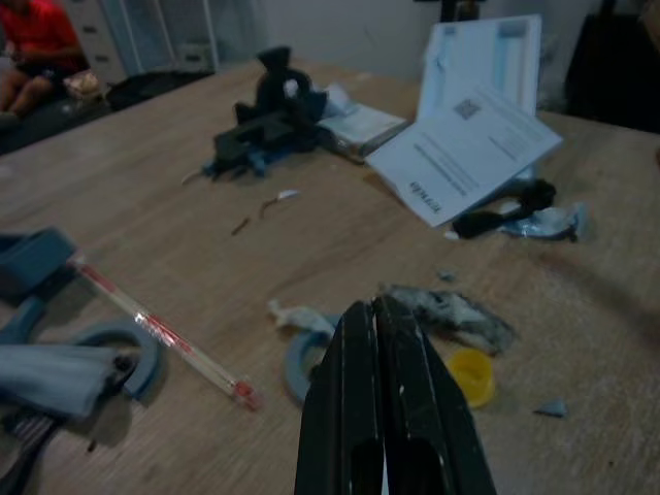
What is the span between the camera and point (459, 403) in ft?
0.24

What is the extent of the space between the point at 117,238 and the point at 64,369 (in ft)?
0.51

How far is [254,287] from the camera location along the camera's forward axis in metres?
0.31

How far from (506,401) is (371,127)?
1.023 feet

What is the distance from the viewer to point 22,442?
0.761 feet

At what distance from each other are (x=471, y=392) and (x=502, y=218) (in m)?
0.16

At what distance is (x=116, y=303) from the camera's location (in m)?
0.31

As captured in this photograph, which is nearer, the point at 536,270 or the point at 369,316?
the point at 369,316

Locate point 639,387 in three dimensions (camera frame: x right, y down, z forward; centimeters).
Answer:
(16.6, 7.6, 23.7)

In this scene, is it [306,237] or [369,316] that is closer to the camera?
[369,316]

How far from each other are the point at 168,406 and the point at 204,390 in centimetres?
2.1

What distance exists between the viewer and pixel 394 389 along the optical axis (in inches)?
3.01

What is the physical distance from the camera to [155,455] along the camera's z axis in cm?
22.1

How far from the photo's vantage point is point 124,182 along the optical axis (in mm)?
441

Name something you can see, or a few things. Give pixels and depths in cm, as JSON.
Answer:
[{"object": "red-and-white stick", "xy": [155, 329], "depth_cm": 28.8}, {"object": "grey crumpled scrap", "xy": [448, 315], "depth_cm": 26.3}, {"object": "yellow cap", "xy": [470, 373], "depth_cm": 24.5}]

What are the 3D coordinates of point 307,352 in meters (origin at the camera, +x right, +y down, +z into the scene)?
(-0.019, 0.063, 0.262)

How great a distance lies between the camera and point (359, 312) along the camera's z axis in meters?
0.10

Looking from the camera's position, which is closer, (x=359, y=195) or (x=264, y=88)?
(x=359, y=195)
